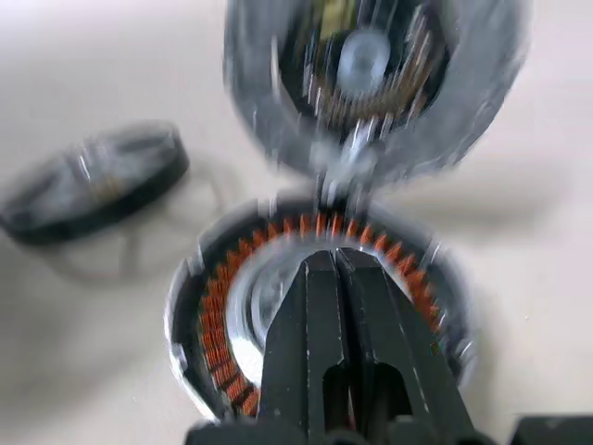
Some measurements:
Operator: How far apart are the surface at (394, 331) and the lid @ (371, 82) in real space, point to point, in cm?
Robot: 8.3 centimeters
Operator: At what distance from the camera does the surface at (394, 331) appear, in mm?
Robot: 66 millimeters
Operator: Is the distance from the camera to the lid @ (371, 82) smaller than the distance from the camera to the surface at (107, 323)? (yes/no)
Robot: Yes
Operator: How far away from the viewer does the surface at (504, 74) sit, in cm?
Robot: 11.1 centimeters
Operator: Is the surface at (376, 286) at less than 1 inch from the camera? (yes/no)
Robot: No
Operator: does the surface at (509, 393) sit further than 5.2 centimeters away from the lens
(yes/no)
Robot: Yes
